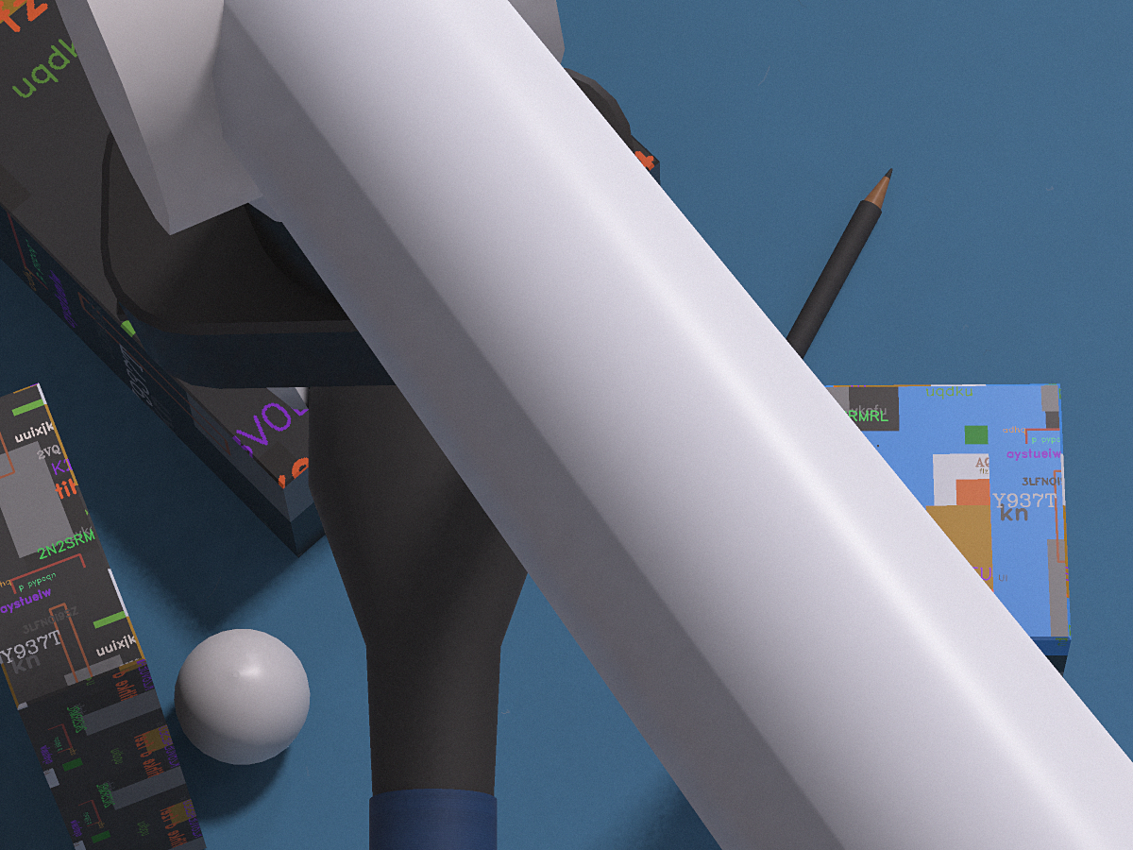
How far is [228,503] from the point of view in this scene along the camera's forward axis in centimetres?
149.2

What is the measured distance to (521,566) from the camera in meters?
1.08

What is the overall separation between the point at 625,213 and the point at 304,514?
0.75 meters

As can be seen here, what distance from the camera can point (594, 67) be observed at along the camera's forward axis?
155.0 centimetres

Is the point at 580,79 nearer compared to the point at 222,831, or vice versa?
the point at 580,79

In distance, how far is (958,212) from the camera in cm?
152.6

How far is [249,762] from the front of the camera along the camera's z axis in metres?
1.44

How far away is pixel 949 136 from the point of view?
5.044 ft

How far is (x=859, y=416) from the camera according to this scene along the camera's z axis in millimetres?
1267

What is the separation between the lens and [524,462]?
27.15 inches

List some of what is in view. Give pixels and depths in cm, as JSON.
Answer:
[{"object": "ball", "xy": [242, 696], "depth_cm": 142.3}]

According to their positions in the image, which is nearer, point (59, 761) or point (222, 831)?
point (59, 761)

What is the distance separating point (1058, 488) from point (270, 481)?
0.29 m

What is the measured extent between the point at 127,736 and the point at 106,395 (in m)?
0.20

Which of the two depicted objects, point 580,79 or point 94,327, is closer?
point 580,79

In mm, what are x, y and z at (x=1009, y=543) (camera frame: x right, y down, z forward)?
(121, 32, 1251)

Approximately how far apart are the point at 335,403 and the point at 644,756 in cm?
40.2

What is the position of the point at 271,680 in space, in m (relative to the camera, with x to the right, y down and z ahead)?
(-0.092, 0.080, 1.426)
